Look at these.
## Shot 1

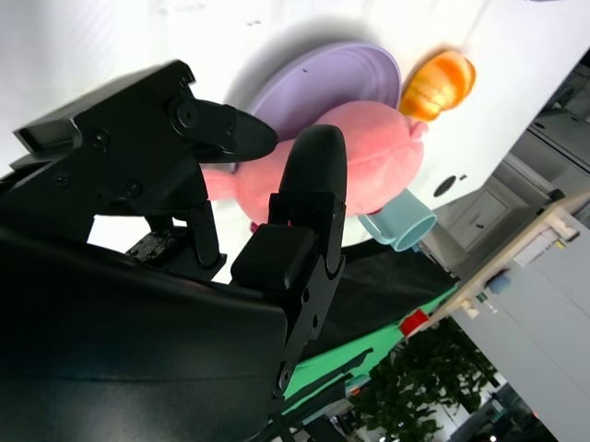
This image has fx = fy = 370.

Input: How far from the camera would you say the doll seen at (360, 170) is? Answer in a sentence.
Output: The distance from the camera to the doll seen at (360, 170) comes out to 12.2 inches.
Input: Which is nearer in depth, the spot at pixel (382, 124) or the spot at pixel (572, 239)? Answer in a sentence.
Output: Comparing how far the spot at pixel (382, 124) and the spot at pixel (572, 239) are from the camera, the nearer is the spot at pixel (382, 124).
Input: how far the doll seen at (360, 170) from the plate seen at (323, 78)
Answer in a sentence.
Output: Taking depth into account, the doll seen at (360, 170) and the plate seen at (323, 78) are 3.7 inches apart.
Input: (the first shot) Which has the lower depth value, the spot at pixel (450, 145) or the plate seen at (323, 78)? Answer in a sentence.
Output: Of the spot at pixel (450, 145) and the plate seen at (323, 78), the lower depth value goes to the plate seen at (323, 78).
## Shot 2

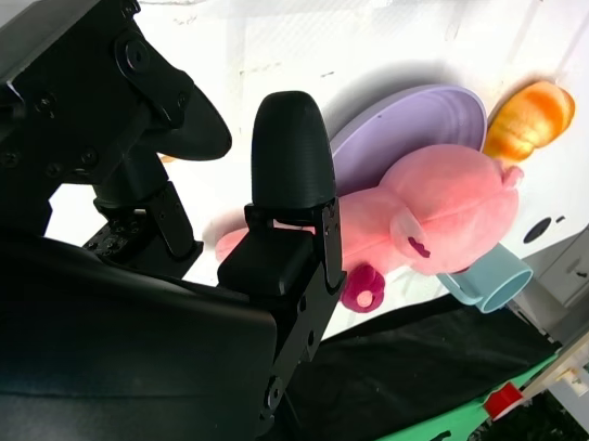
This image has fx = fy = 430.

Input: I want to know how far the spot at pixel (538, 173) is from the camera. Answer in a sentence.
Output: From where the picture was taken, the spot at pixel (538, 173) is about 22.5 inches away.
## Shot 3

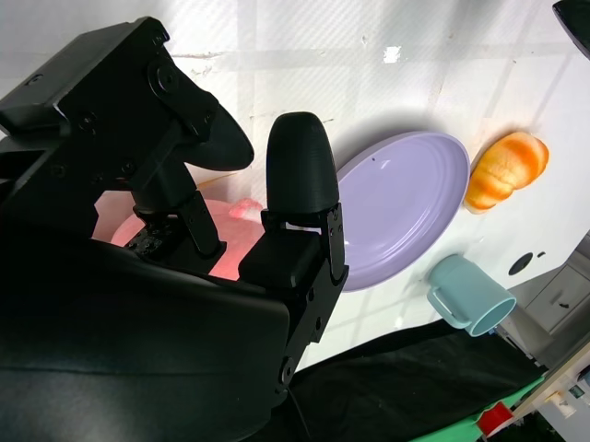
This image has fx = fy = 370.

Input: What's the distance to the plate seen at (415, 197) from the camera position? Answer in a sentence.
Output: The depth of the plate seen at (415, 197) is 15.6 inches.
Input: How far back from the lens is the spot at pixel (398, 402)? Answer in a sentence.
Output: The camera is separated from the spot at pixel (398, 402) by 34.7 inches.
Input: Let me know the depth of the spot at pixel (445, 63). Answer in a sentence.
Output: The spot at pixel (445, 63) has a depth from the camera of 12.1 inches.
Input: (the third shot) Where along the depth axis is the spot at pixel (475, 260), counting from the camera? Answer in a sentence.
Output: The spot at pixel (475, 260) appears at a camera distance of 23.0 inches.
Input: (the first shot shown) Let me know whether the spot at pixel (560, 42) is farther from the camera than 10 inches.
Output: yes
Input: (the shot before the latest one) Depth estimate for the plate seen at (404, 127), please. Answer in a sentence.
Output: The plate seen at (404, 127) appears at a camera distance of 14.3 inches.
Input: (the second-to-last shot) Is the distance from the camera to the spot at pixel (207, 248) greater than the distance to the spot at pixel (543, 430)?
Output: no
